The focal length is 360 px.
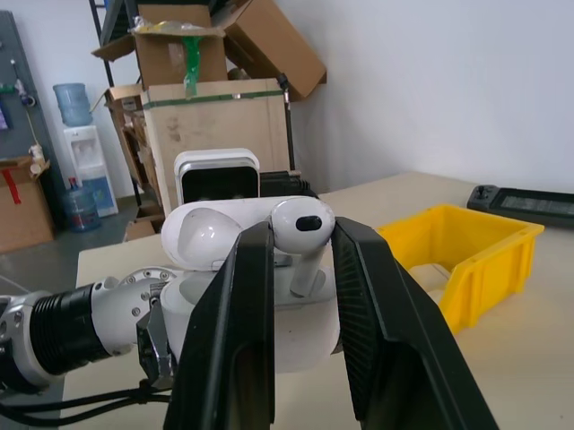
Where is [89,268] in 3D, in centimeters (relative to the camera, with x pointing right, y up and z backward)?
(-32.4, -9.0, -59.4)

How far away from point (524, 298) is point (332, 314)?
369mm

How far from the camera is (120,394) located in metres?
0.267

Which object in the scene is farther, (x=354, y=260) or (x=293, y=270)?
(x=293, y=270)

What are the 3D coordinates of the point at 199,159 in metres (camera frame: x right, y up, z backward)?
(-0.045, 0.030, -0.194)

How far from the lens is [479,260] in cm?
31.5

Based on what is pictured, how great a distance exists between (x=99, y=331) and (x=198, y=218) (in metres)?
0.166

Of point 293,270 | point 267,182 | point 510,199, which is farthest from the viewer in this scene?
point 510,199

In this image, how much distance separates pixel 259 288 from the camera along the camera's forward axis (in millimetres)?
66

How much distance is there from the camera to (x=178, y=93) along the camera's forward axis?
0.989 m

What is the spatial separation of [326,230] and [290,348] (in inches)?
1.54

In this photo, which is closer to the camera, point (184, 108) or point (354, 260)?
point (354, 260)

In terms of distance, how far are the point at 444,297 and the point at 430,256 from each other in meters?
0.145

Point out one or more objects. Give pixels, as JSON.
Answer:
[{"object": "open case", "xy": [268, 331]}]

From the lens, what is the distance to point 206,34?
0.961m

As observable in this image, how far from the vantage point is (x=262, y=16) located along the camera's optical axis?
1.032 metres

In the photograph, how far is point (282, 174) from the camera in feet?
0.739

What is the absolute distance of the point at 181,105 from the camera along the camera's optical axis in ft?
3.288
